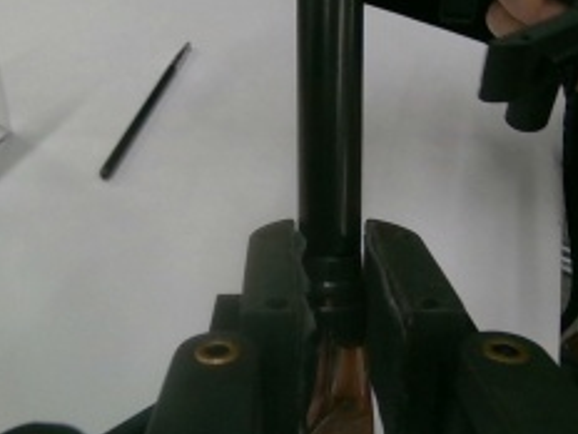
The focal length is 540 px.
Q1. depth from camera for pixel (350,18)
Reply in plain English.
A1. Pixel (350,18) appears at a camera distance of 0.080 meters.

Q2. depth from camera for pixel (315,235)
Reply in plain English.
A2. Pixel (315,235) appears at a camera distance of 0.087 meters.

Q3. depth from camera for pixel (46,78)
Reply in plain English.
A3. Pixel (46,78) appears at a camera distance of 0.332 meters.

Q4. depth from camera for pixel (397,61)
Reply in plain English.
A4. Pixel (397,61) appears at a camera distance of 0.431 meters.

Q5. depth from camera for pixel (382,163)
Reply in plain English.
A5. Pixel (382,163) appears at a camera distance of 0.337 meters.

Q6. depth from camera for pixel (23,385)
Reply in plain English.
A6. Pixel (23,385) appears at a camera distance of 0.199 meters.

